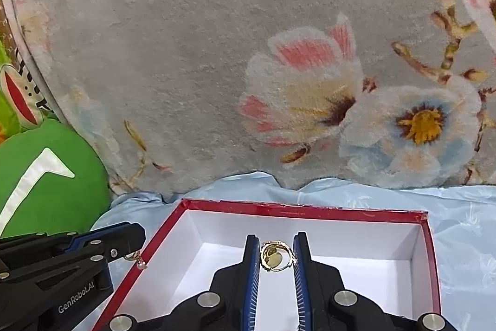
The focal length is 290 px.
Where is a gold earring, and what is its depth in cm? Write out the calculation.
Pixel: (274, 256)
Edge pixels: (276, 241), (278, 271)
Size in the image = √((278 - 276)² + (271 - 241)²) = 30 px
Actual size ≈ 1.4 cm
Distance from the camera = focal length · actual size / size in the image = 290 · 1.4 / 30 = 13.5 cm
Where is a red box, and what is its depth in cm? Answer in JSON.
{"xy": [430, 256], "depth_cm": 26.0}
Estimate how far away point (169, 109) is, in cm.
43.1
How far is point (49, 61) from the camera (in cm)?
41.1
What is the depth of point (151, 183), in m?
0.564
